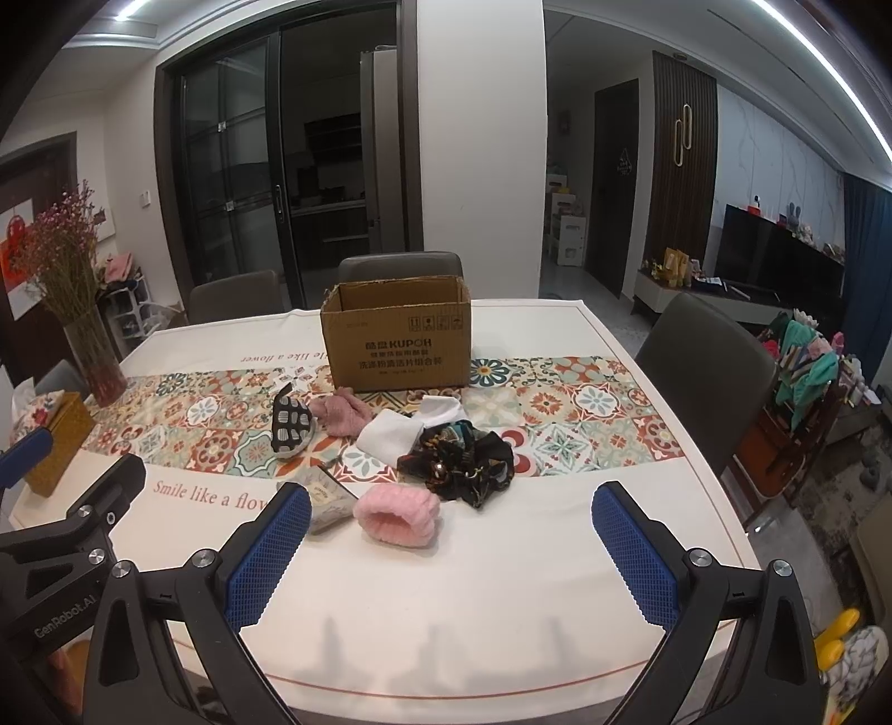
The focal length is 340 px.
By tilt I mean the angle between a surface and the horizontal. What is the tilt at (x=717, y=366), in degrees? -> 66 degrees
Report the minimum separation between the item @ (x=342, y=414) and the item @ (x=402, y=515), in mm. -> 136 millimetres
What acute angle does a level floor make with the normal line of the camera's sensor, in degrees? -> 33 degrees
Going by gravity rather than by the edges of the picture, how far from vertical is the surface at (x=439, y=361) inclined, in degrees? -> 1 degree
